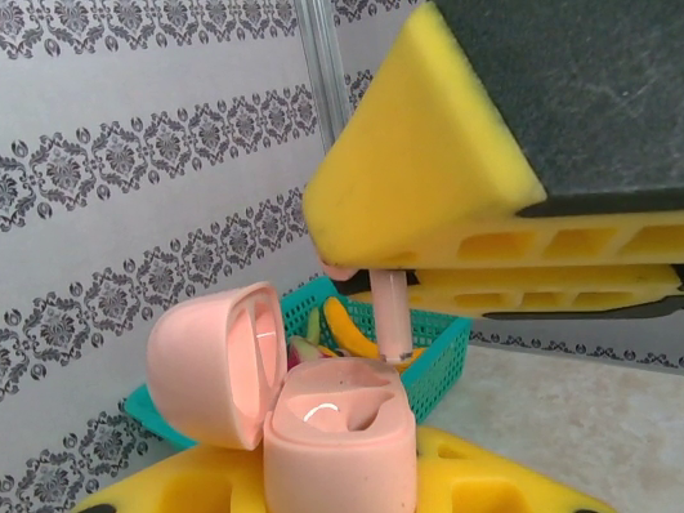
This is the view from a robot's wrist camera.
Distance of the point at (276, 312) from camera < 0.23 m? yep
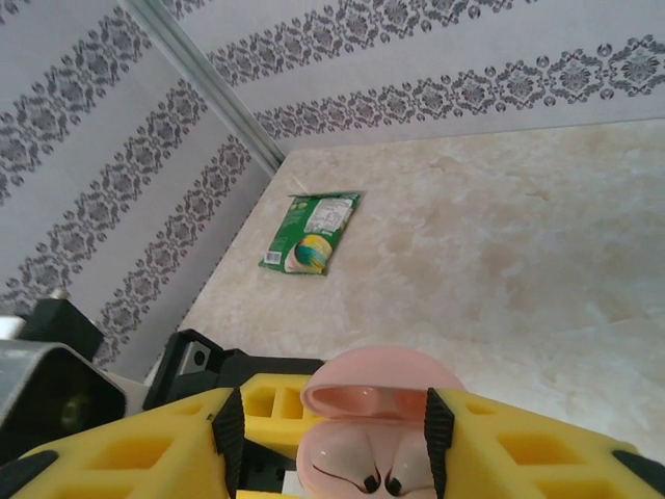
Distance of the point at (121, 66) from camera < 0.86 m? yep
